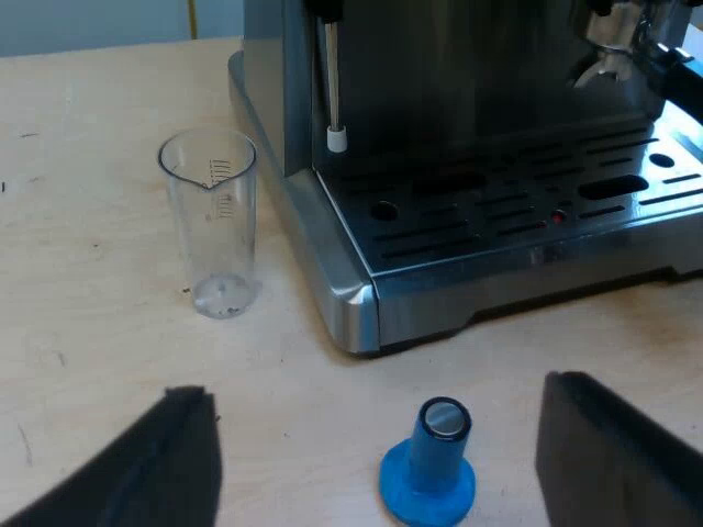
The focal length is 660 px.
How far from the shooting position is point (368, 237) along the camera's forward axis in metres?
0.410

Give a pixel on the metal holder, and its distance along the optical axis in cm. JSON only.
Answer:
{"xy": [615, 51], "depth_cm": 40.6}

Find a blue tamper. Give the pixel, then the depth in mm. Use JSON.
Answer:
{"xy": [428, 462], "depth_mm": 313}

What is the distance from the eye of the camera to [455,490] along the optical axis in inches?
13.17

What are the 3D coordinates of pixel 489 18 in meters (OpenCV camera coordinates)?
(0.082, -0.168, 0.430)

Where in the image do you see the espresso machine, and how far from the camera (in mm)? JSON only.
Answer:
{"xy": [461, 209], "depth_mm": 437}

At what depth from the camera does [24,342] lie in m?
0.405

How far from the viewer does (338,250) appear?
1.322 ft

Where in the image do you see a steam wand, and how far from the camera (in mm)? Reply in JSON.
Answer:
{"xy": [333, 77], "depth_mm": 399}

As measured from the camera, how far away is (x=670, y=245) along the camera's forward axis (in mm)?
448

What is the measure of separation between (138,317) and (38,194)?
153 millimetres

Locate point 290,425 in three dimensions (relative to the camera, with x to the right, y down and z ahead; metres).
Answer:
(-0.040, 0.083, 0.378)

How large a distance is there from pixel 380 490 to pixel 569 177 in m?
0.259

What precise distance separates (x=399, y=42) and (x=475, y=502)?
0.276 meters

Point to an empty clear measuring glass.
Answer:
(212, 219)

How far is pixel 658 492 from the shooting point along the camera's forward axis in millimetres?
78

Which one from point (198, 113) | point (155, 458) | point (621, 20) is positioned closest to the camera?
point (155, 458)

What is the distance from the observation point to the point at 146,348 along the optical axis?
40.9 cm

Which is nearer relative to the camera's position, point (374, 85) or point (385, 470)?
point (385, 470)

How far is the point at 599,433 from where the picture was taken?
0.093 metres

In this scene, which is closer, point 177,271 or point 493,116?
point 177,271

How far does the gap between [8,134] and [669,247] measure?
0.516 meters
